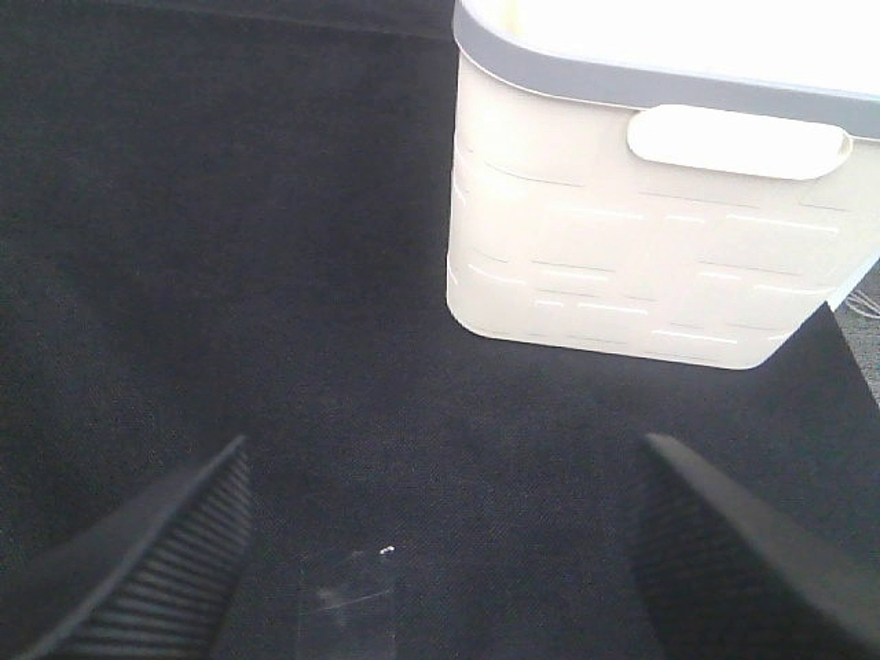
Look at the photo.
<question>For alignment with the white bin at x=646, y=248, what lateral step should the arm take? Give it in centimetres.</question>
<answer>Just about 11.0cm to the right.</answer>
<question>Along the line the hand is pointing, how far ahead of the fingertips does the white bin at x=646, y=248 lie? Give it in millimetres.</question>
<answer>About 236mm along the axis.</answer>
